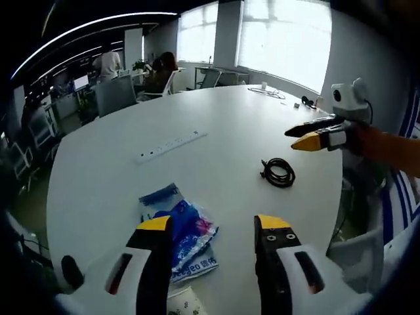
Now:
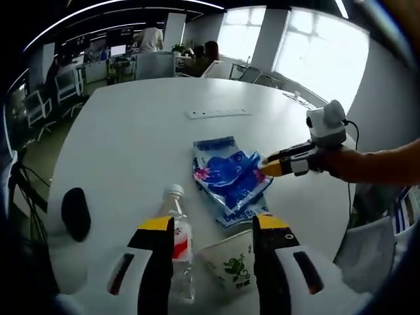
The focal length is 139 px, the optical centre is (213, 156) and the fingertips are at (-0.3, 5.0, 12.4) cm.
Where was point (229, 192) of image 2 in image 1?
[172, 249]
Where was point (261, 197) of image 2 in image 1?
[208, 248]
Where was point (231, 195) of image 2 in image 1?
[174, 253]
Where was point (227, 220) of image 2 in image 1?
[173, 276]
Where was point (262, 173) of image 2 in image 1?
[206, 222]
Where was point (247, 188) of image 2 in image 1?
[189, 243]
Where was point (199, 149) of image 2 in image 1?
[144, 204]
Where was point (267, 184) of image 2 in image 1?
[212, 234]
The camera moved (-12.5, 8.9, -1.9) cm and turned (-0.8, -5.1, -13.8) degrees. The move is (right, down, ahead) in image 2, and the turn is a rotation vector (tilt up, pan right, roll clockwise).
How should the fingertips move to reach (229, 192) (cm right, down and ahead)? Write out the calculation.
Match in image 1: (172, 249)
Lens distortion: too large to triangulate
Depth by eye: about 23.1 cm
Right of the camera = (x - centre x) * depth / focal length = (229 - 213) * 23.1 / 139 = 2.7 cm
Down from the camera = (y - centre y) * depth / focal length = (192 - 156) * 23.1 / 139 = 6.0 cm
Offset = (right, down, depth) - fingertips = (2.7, 6.0, 23.1) - (-0.3, 5.0, 12.4) = (3.0, 1.0, 10.7) cm
Would closing now pinch that exact spot? no
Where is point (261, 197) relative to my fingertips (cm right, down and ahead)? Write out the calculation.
Match in image 1: (208, 248)
Lens distortion: too large to triangulate
Depth by eye: about 24.9 cm
Right of the camera: about 9.3 cm
Down from the camera: about 8.0 cm
Offset = (right, down, depth) - fingertips = (9.3, 8.0, 24.9) - (-0.3, 5.0, 12.4) = (9.6, 3.0, 12.5) cm
Would closing now pinch that exact spot? no
